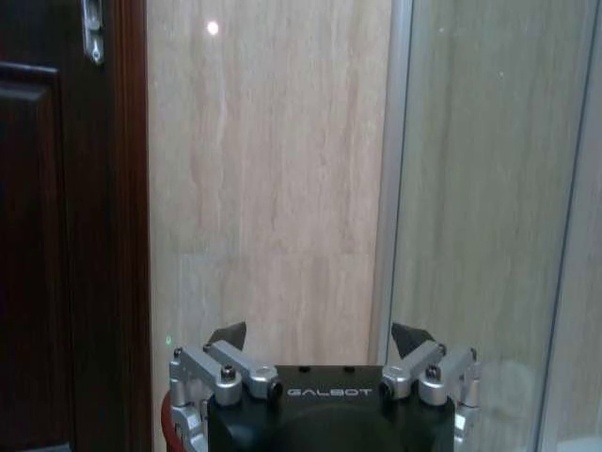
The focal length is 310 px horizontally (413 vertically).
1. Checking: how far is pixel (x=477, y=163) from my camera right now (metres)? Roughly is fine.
0.48 metres
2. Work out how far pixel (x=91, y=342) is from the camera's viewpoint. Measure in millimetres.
679 millimetres
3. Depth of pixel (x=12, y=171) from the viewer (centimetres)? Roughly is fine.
60 centimetres
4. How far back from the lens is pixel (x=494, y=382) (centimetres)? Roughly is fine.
44 centimetres
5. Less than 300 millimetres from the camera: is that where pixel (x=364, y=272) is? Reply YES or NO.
NO
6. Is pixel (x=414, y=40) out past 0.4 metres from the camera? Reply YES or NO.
YES
